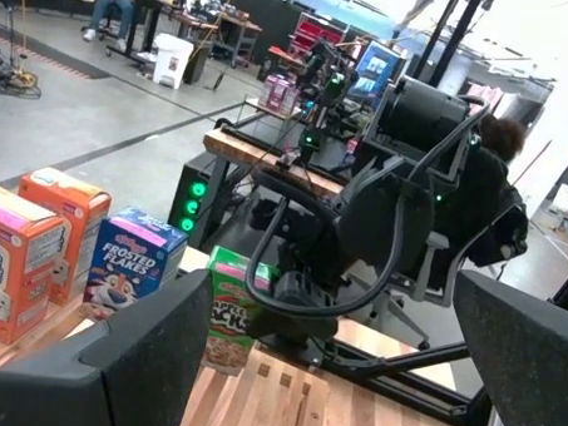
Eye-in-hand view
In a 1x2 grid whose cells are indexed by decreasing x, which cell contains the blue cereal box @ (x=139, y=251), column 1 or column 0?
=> Column 1
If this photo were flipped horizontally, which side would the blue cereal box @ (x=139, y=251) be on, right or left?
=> Right
